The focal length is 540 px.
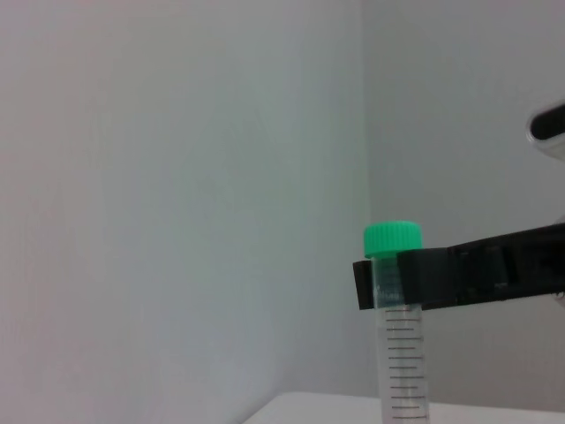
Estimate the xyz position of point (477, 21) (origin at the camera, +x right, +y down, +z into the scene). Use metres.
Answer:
(0.373, -0.359, 1.012)

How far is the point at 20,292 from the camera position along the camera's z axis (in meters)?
0.445

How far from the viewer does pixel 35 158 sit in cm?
46.4

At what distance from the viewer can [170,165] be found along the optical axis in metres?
0.607

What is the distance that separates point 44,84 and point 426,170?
0.767 metres

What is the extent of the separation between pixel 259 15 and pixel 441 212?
0.513 m

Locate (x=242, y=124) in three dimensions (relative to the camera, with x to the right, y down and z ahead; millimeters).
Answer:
(-47, -122, 735)

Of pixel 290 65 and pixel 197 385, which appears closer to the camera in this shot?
pixel 197 385

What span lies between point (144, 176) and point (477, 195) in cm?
67.5

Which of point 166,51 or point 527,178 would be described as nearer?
point 166,51

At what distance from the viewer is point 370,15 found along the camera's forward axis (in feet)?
3.700

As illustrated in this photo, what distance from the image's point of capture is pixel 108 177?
529 millimetres

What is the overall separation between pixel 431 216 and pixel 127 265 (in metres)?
0.682

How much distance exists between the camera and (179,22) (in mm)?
637

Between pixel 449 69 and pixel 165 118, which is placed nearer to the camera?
pixel 165 118

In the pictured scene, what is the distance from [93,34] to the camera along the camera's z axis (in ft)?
1.724

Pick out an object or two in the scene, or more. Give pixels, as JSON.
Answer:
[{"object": "tube", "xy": [399, 353]}]

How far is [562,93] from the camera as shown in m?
0.932
